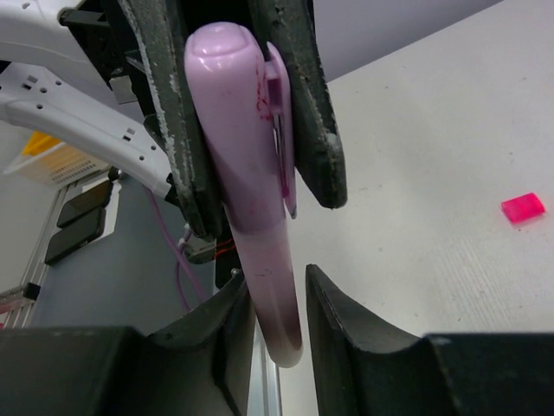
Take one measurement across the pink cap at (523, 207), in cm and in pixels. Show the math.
Real size ~ 2.4 cm
Opposite edges: (519, 197), (527, 218)
Size in the image = sqrt((527 - 519)**2 + (218 - 197)**2) = 22 px
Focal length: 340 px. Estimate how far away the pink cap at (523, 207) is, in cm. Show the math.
Depth = focal length * real size / size in the image = 340 * 2.4 / 22 = 37.1 cm
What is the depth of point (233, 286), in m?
0.110
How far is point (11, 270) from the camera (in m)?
0.771
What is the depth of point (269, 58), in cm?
6.6
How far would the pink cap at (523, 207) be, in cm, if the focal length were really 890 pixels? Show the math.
Depth = focal length * real size / size in the image = 890 * 2.4 / 22 = 97.1 cm
